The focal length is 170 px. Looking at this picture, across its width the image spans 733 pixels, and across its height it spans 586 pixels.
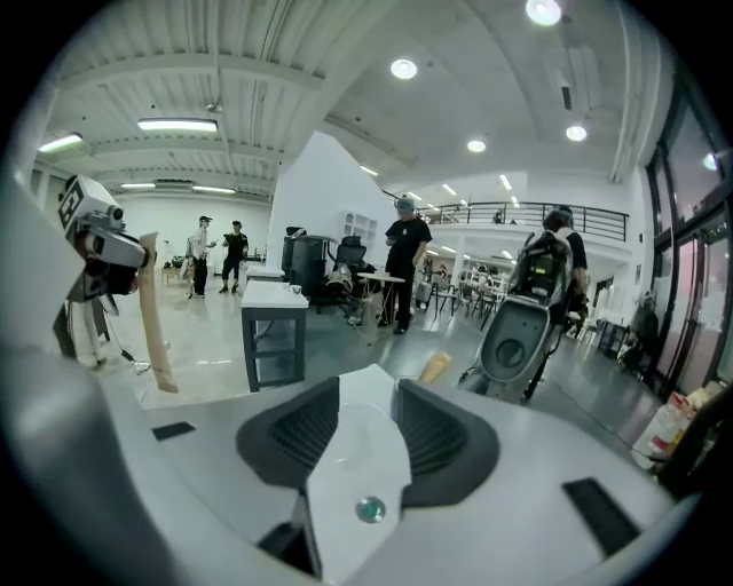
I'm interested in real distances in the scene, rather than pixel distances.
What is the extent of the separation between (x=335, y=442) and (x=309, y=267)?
2.378 metres

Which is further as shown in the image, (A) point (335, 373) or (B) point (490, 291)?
(B) point (490, 291)

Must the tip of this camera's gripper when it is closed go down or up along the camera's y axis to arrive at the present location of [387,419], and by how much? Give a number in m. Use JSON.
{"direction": "down", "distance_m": 0.224}

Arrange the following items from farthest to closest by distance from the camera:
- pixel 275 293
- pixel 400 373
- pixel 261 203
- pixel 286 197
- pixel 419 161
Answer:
pixel 419 161
pixel 261 203
pixel 286 197
pixel 400 373
pixel 275 293

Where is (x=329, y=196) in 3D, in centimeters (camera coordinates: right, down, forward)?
(-83.0, -202.9, 323.6)

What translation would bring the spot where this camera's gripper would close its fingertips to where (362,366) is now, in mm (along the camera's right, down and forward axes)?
(-49, 546, 1241)

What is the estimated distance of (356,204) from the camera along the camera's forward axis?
3796 mm

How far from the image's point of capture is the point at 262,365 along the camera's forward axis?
1.163 meters

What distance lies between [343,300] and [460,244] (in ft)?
16.299

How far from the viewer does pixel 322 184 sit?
10.020ft

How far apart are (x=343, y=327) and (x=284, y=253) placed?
1.642m

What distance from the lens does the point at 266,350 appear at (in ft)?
3.241

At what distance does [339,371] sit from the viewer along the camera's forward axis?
124.7 centimetres

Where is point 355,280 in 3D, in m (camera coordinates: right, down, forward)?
(-0.199, -0.188, 2.471)

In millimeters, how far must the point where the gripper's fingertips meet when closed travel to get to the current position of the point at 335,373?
1255

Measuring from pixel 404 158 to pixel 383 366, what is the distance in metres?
7.424

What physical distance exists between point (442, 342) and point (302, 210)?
3140 millimetres

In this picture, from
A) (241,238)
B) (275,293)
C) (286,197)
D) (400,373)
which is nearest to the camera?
(275,293)

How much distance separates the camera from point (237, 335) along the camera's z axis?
176.0 cm

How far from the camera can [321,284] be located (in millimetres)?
2304

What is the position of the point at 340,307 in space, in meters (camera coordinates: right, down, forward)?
(-0.411, 0.192, 2.437)

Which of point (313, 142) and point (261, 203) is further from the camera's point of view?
point (261, 203)

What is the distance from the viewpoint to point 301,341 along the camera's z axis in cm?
108.9

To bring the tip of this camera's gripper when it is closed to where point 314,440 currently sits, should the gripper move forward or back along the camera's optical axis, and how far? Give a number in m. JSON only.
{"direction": "back", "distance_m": 0.029}

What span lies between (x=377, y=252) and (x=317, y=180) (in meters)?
2.261

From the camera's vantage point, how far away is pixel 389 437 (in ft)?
0.929

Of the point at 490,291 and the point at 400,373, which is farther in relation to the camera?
the point at 490,291
